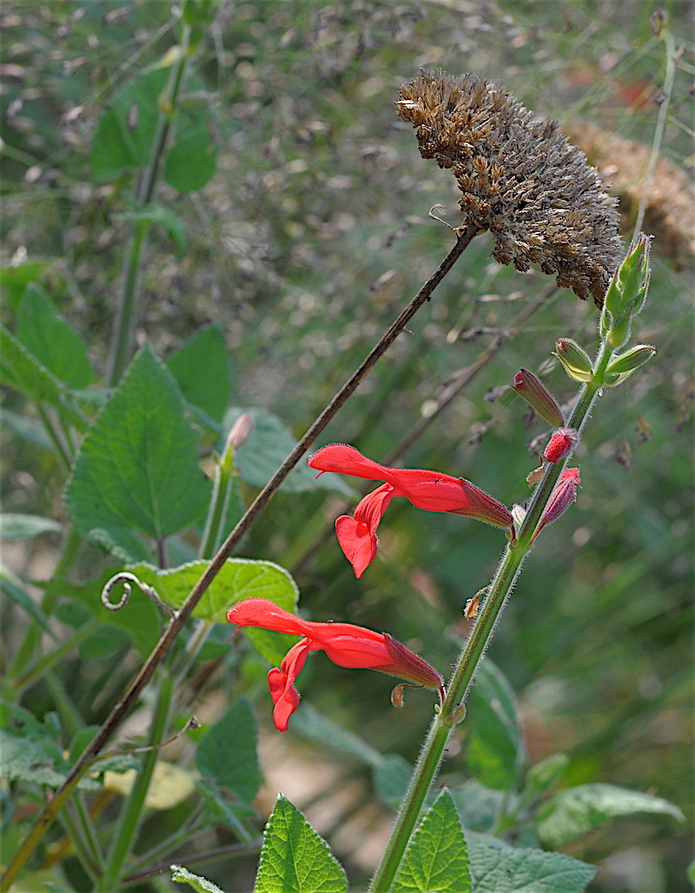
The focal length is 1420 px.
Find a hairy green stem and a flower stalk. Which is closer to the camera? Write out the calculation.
Hairy green stem: at (139, 226), depth ≈ 30.6 cm
Flower stalk: at (507, 581), depth ≈ 18.2 cm
Depths: 18.2 < 30.6
Closer to the camera: flower stalk
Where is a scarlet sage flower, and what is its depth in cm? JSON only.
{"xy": [336, 648], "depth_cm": 19.5}
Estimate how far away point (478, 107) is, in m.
0.189
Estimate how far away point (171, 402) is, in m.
0.248
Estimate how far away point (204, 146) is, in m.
0.310
